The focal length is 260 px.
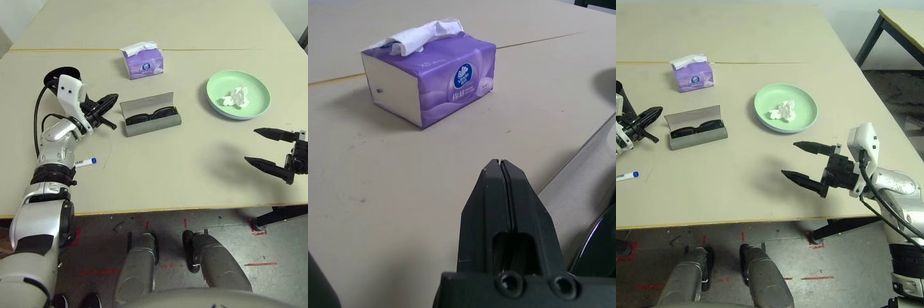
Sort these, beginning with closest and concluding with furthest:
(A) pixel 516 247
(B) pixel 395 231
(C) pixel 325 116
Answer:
(A) pixel 516 247, (B) pixel 395 231, (C) pixel 325 116

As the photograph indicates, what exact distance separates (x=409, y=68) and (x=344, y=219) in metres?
0.14

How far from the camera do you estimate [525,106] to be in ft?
0.98

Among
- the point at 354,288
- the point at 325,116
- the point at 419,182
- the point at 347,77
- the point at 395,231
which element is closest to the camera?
the point at 354,288

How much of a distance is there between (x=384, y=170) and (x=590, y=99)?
261mm

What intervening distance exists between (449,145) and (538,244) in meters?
0.18

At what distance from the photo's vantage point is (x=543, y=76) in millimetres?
364

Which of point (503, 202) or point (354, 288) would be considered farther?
point (354, 288)

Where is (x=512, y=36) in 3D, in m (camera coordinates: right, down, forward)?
(0.102, -0.234, 0.500)

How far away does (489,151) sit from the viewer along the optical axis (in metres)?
0.24

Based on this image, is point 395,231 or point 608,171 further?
point 608,171

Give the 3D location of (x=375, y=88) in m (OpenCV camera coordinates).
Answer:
(-0.095, -0.072, 0.284)

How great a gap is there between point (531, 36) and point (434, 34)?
1.034 ft

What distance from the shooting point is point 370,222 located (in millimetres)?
180

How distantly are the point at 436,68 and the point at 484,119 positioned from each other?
7.7cm

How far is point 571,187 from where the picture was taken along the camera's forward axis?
196 millimetres

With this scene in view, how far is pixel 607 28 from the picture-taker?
0.57m

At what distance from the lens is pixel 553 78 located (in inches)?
14.19

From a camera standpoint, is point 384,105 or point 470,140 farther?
point 384,105

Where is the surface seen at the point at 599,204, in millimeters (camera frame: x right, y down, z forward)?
(104, 38, 186)

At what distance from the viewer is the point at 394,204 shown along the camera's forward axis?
0.19 meters

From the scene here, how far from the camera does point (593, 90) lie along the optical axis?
0.33 m

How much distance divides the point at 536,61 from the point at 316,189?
36.1 cm
